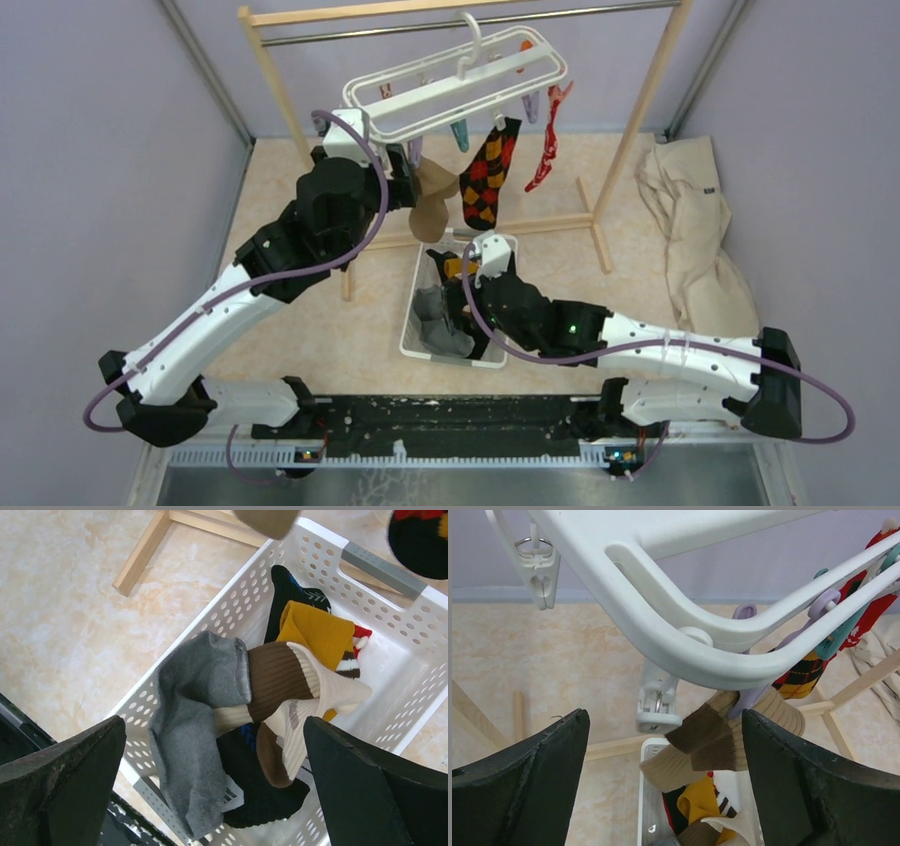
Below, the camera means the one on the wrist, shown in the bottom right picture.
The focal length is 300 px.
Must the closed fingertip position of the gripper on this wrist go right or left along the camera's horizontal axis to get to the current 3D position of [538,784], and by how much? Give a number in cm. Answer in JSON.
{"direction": "left", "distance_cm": 3.6}

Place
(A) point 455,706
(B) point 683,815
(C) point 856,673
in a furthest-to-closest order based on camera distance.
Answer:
(C) point 856,673 > (B) point 683,815 > (A) point 455,706

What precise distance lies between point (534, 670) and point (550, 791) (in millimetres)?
532

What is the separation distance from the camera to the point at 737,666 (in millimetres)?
100

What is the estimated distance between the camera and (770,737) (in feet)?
0.363

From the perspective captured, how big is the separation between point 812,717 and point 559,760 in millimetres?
625

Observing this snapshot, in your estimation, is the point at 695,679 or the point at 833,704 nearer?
the point at 695,679

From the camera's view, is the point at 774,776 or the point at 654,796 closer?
the point at 774,776

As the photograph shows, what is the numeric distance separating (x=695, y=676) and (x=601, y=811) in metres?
0.451

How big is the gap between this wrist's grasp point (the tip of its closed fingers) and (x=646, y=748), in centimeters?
32.7

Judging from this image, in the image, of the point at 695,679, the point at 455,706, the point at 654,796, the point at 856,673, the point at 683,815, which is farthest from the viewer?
the point at 856,673

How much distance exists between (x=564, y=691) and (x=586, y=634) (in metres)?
0.142

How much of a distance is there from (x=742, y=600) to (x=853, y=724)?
0.385m

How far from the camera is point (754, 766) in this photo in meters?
0.130

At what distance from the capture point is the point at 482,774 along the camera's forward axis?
0.228ft

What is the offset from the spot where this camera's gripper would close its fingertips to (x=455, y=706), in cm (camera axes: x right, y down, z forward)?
(-18.8, 0.5, 10.6)

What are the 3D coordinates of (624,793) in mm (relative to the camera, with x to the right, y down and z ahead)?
(-85, 191, 496)

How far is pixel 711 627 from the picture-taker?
10.5 cm

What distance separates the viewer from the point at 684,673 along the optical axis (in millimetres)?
99

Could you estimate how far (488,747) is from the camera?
0.345 metres

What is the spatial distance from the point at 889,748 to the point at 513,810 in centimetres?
74.6

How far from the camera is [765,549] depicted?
67.7 centimetres

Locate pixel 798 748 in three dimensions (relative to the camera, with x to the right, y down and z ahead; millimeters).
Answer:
(38, 22, 95)

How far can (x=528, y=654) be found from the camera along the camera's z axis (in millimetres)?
589

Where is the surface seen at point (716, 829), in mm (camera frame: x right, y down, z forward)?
(60, 224, 448)

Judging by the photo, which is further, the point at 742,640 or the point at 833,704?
the point at 833,704

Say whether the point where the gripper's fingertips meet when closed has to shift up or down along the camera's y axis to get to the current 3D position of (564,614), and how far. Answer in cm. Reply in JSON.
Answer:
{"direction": "up", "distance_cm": 15.8}
